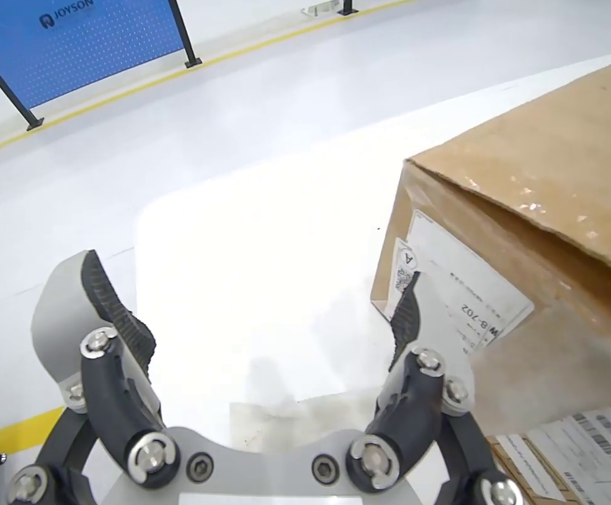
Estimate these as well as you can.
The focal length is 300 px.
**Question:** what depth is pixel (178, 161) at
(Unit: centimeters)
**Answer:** 156.5 cm.

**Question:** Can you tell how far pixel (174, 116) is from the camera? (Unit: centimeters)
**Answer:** 186.9 cm.

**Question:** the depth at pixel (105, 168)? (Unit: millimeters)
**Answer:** 1608 mm.

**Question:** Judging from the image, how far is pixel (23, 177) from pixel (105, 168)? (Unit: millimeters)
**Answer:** 653 mm.

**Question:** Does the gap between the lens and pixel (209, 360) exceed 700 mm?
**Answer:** No.

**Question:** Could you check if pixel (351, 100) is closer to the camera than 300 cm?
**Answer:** Yes.

